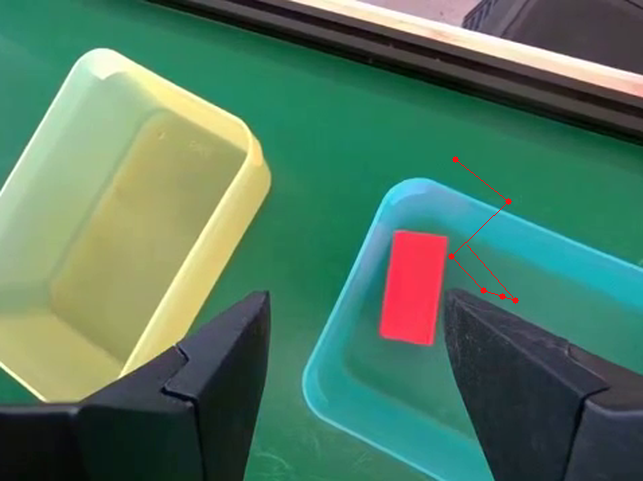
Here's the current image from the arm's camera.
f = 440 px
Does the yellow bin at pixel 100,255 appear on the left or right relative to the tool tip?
left
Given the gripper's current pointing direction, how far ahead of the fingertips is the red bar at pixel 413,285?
about 132mm
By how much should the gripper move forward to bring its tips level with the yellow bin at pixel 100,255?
about 205mm
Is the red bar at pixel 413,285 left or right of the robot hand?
right
